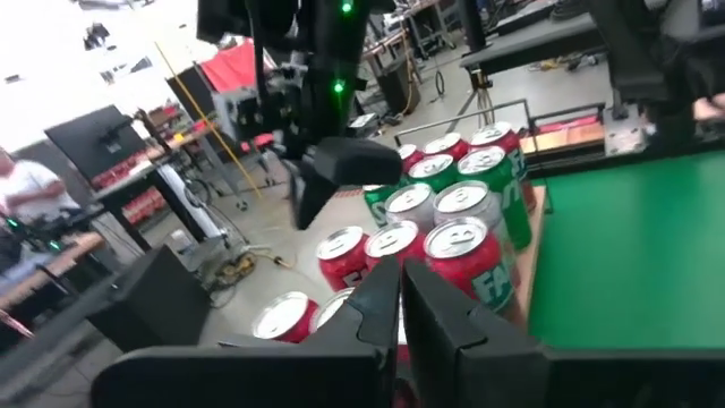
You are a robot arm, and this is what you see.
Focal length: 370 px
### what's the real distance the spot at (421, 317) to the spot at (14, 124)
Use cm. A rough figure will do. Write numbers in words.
Five hundred thirty-four centimetres

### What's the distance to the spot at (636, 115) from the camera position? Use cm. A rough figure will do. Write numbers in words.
Sixty-three centimetres

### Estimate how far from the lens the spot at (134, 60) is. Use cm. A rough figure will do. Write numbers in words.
Four hundred eighty-two centimetres

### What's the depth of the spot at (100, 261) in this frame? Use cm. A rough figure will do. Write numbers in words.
Two hundred forty-one centimetres

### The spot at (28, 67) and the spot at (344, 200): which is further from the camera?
The spot at (28, 67)

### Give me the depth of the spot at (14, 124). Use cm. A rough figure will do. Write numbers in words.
Three hundred eighty-two centimetres

